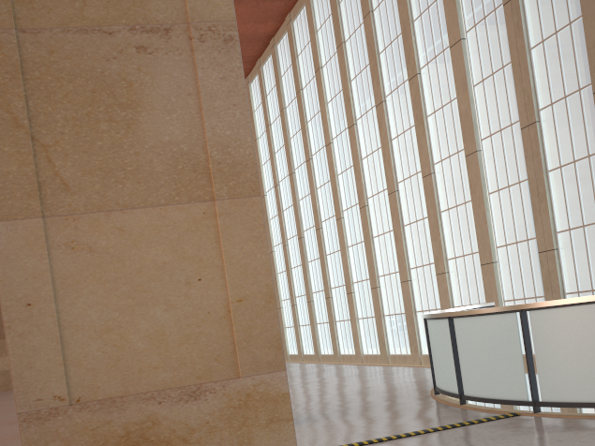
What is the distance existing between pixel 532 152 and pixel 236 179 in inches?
602

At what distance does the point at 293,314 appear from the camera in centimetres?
4808

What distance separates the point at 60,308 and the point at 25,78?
2.54 metres

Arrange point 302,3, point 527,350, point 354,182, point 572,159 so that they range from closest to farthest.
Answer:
1. point 527,350
2. point 572,159
3. point 354,182
4. point 302,3

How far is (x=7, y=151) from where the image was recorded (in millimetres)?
9140

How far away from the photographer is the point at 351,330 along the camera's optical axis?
38746mm

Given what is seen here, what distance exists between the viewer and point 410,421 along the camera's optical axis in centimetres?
1411

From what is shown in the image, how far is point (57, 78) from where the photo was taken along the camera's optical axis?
9440mm

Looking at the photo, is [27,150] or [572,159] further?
[572,159]

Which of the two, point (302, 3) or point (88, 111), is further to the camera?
point (302, 3)

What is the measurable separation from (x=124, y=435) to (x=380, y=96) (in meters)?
25.6

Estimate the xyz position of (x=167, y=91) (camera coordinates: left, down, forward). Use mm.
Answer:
(1488, -1488, 9753)

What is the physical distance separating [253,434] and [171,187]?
9.78 ft

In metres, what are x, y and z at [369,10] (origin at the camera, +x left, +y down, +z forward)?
(-2.80, -8.13, 33.25)

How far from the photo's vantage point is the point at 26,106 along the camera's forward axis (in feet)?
30.5

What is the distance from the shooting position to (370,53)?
33.6 meters

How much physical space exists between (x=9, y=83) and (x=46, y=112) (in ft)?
1.55

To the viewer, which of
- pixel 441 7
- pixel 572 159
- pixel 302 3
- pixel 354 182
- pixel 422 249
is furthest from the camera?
pixel 302 3

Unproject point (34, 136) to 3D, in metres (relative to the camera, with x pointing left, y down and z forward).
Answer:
(2.87, -0.93, 9.27)

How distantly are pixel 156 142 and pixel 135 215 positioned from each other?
0.86 m

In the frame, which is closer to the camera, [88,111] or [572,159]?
[88,111]

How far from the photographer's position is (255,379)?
31.1 feet
